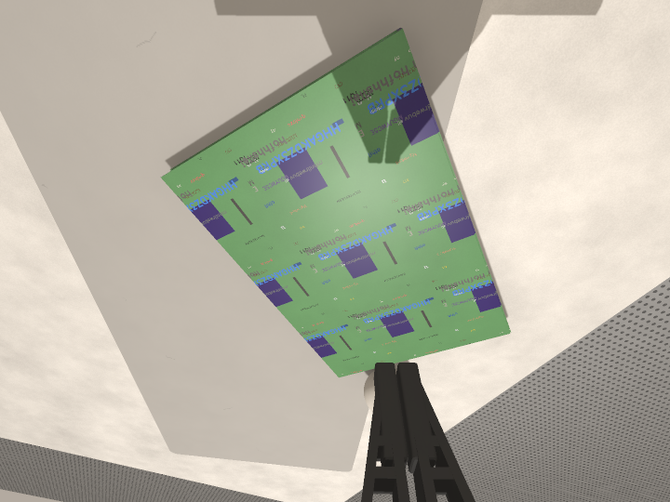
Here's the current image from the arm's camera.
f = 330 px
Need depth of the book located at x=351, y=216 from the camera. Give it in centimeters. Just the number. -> 19.9
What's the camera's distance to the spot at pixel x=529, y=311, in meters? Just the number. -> 0.256
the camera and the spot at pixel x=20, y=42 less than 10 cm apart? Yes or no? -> no
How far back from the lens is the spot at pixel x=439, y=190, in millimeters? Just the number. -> 186
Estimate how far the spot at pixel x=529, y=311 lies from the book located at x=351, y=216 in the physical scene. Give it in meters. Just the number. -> 0.168
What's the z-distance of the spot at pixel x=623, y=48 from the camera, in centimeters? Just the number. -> 15.3
